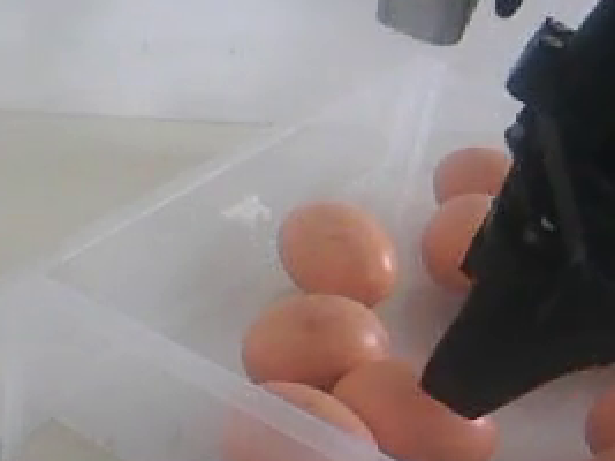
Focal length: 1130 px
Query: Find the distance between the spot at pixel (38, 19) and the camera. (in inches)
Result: 21.9 in
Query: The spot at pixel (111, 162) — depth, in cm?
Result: 55.1 cm
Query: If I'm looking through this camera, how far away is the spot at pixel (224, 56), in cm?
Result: 58.5 cm
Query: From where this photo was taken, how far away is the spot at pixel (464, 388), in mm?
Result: 348 mm
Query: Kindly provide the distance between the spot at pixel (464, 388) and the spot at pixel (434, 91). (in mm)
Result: 224 mm
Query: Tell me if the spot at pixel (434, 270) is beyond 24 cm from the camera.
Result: Yep
